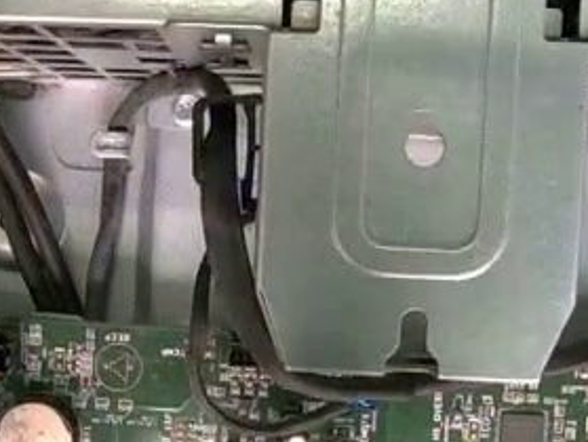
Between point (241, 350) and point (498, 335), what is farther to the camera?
point (241, 350)

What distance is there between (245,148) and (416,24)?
0.130 ft

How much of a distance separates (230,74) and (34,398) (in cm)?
9.9

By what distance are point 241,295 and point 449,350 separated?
34 millimetres

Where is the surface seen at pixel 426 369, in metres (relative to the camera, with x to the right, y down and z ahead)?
(0.020, 0.023, 0.132)

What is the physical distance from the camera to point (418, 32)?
129mm

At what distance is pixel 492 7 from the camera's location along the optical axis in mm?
130

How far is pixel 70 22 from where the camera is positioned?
0.129 m

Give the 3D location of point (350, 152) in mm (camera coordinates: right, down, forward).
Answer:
(8, -10, 129)

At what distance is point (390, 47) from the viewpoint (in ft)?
0.423

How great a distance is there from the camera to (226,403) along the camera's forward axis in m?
0.213

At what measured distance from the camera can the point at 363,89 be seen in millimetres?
129

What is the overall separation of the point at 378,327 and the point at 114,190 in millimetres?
113

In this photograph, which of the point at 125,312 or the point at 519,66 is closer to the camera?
the point at 519,66

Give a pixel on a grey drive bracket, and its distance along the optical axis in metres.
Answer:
[422,127], 0.130 metres

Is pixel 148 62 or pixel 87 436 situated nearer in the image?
pixel 148 62

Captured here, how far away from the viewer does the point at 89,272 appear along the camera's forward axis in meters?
0.221

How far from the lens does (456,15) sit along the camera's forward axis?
0.129 metres
